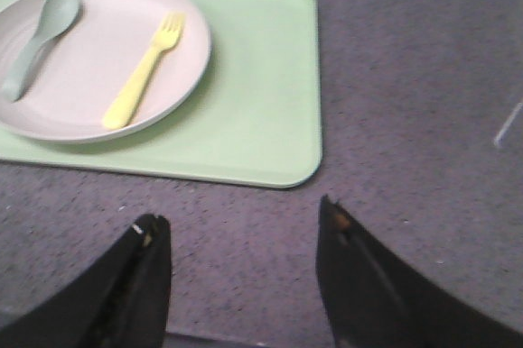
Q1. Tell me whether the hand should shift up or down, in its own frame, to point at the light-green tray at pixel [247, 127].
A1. down

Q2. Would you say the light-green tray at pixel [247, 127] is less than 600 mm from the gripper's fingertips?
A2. yes

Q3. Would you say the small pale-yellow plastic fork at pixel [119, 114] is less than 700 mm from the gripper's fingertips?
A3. yes

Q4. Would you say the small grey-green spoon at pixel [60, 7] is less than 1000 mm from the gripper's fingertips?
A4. yes

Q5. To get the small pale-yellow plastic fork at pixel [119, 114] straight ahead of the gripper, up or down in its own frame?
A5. down

